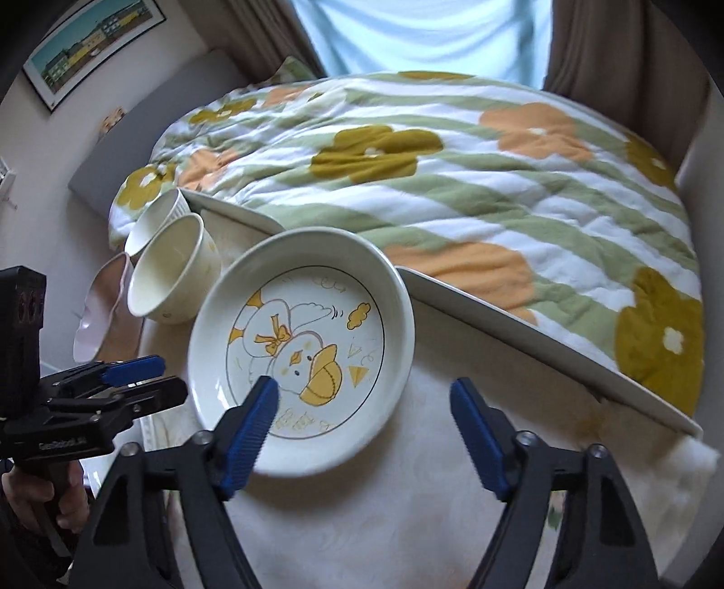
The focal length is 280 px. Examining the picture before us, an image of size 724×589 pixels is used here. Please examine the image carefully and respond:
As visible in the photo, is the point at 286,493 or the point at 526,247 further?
the point at 526,247

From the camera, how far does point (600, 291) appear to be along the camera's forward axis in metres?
0.300

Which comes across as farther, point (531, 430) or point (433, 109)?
point (433, 109)

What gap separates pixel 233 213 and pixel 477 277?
1.039 feet

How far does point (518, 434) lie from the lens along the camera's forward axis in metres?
0.071

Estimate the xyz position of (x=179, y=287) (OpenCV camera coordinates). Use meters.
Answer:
(-0.145, -0.017, 0.187)

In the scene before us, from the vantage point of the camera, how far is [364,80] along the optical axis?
0.692 metres

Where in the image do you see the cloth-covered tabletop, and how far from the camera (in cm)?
(430,498), 12.8 cm

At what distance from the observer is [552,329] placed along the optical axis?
0.996 feet

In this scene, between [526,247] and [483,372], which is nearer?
[483,372]

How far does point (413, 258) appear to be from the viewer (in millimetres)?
399

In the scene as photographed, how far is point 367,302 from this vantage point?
0.608 ft

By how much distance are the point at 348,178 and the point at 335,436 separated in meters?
0.495

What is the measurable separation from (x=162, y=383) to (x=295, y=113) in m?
0.893

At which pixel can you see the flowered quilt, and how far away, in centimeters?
[452,172], 45.3 centimeters

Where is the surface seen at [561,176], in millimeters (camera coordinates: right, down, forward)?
(389, -255, 394)

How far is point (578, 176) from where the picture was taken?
0.383 meters

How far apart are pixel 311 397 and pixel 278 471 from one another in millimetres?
55

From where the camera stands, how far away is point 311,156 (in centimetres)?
58.7
